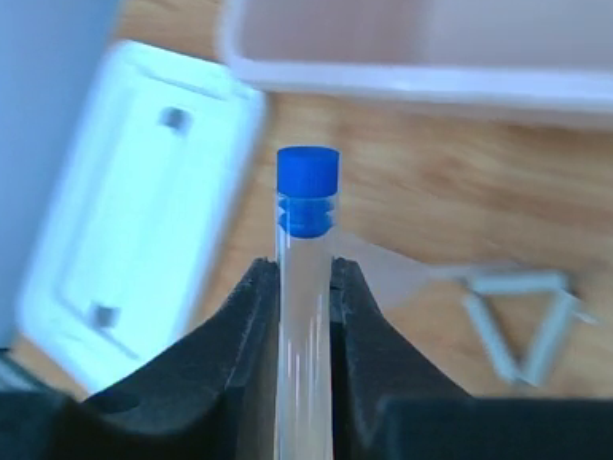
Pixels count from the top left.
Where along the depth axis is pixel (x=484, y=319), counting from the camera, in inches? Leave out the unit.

15.6

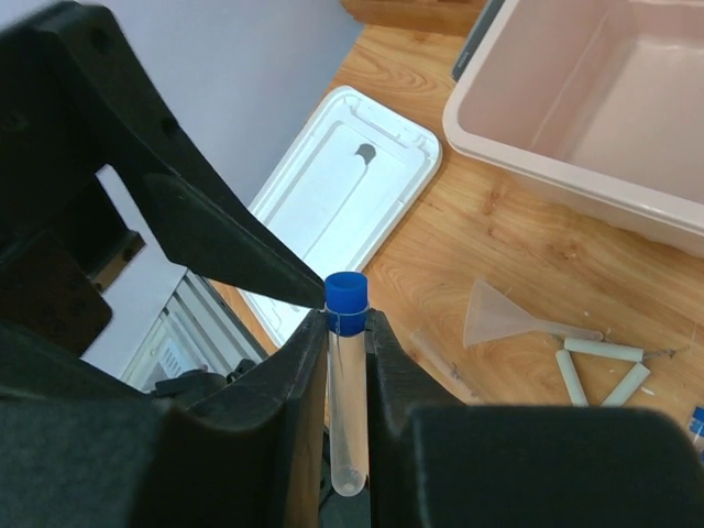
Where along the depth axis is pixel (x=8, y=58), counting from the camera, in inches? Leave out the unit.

5.2

